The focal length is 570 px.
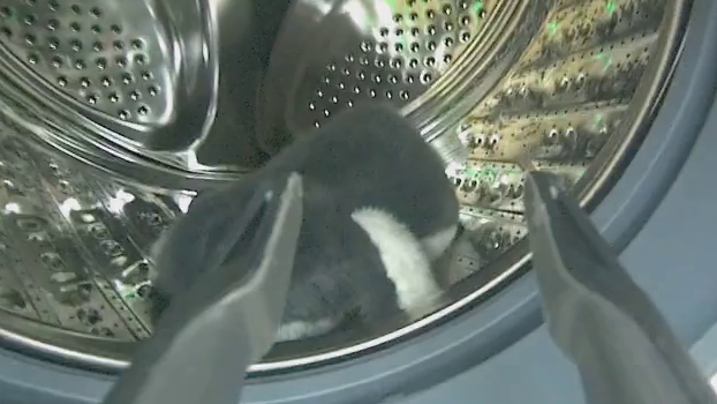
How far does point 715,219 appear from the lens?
0.193 meters

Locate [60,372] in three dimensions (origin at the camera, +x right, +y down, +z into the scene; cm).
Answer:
(-10.8, 6.2, 22.3)

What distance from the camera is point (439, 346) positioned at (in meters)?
0.271

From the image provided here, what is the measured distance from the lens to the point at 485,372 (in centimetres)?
25.1

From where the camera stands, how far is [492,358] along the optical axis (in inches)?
10.06

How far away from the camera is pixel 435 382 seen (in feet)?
0.845

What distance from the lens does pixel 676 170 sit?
20.9 centimetres

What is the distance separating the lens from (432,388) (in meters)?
0.256

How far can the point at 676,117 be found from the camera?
8.03 inches

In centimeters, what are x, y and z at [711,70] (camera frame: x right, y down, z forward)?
(12.8, -4.7, 18.9)

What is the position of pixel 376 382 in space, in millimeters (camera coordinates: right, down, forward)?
(8, 82, 266)

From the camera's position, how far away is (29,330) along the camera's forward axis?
227 millimetres
